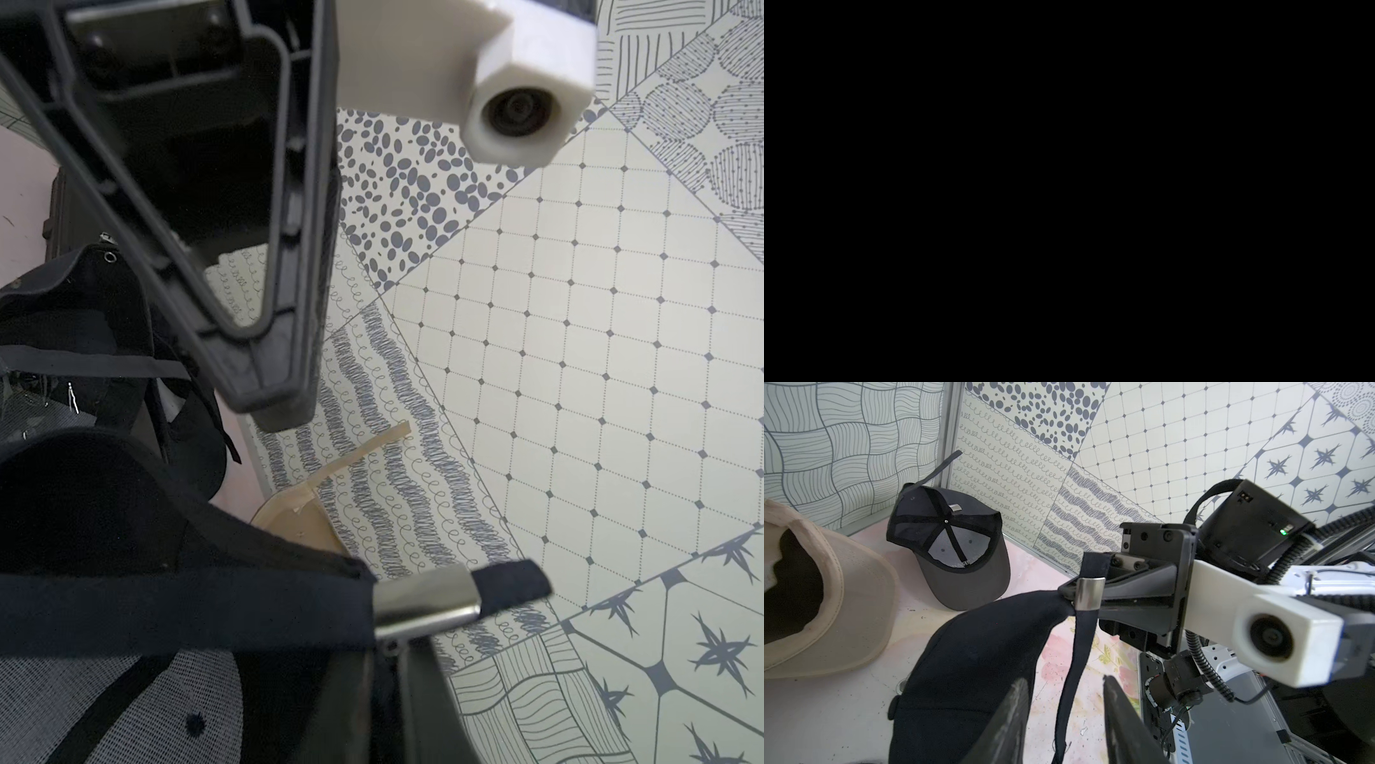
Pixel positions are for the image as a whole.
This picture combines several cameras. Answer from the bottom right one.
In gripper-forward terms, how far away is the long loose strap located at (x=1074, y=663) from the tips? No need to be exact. 3 centimeters
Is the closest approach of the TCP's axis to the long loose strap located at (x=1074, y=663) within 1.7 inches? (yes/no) Yes
